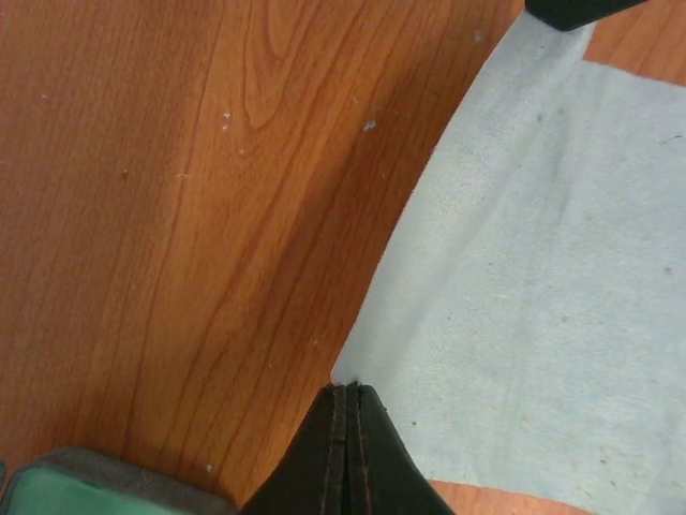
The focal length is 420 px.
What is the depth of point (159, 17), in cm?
14.2
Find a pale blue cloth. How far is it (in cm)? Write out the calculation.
Location: (536, 268)
Opposite edges: (508, 32), (508, 490)
Size in the image = 490 - 32 = 458 px
True size ≈ 15.1 cm
Distance from the camera = focal length × true size / size in the image = 420 × 15.1 / 458 = 13.8 cm
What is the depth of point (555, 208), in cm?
13.8
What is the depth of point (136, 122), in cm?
14.0
